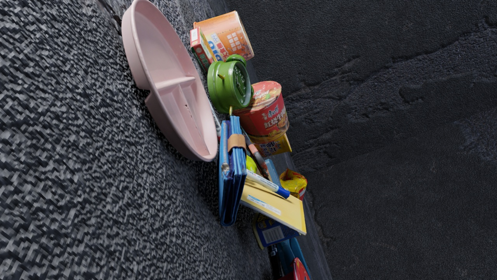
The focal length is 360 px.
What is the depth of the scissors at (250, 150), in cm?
80.5
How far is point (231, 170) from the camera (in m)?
0.499
